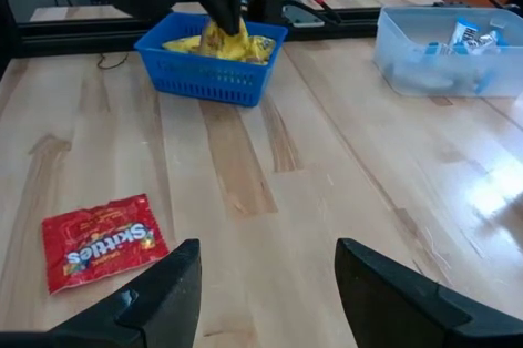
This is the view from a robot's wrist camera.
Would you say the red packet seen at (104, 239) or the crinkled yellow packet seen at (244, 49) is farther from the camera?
crinkled yellow packet
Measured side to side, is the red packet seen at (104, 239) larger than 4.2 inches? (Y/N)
N.
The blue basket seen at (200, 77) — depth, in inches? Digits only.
15.8
